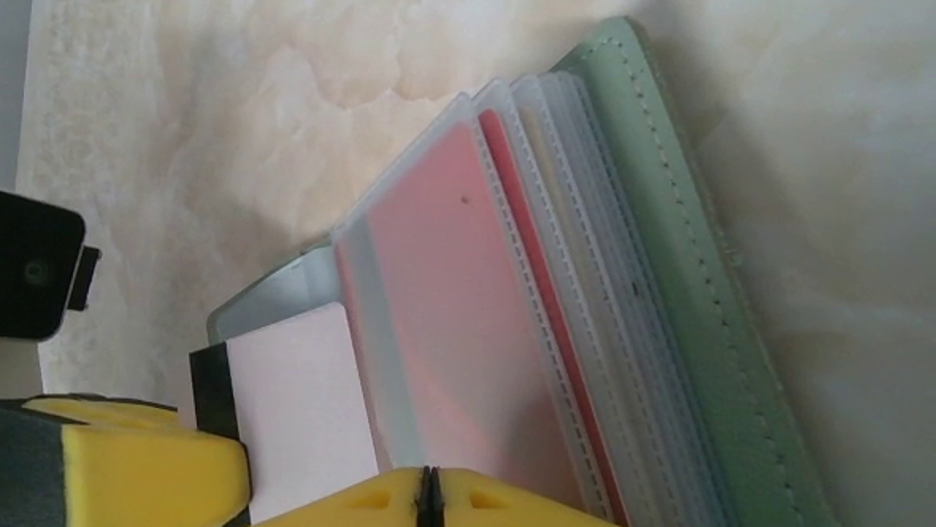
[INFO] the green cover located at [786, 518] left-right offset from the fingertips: 4.3 cm right
